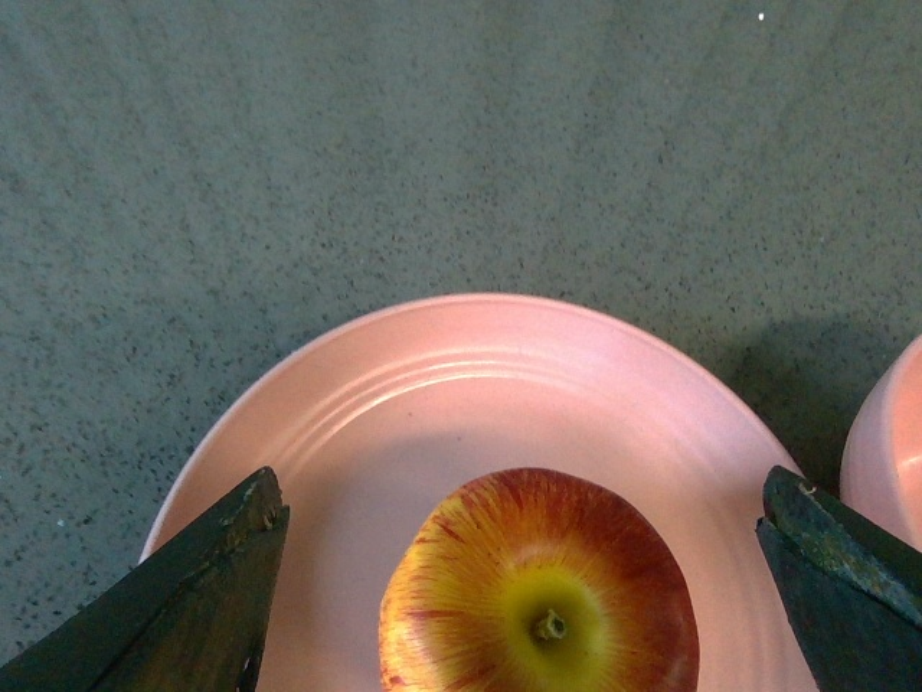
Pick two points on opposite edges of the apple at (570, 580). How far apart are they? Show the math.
True size ≈ 6.4 cm
Edge pixels: (391, 580), (685, 580)
Size in pixels = 685 − 391 = 294 px
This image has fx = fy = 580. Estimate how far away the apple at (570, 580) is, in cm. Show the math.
Distance from the camera = focal length × true size / size in pixels = 580 × 6.4 / 294 = 12.6 cm
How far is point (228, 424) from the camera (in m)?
0.172
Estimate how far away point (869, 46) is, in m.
0.362
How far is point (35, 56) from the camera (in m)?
0.307
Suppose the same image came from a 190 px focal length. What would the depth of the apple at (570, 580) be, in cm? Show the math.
Distance from the camera = focal length × true size / size in pixels = 190 × 6.4 / 294 = 4.1 cm
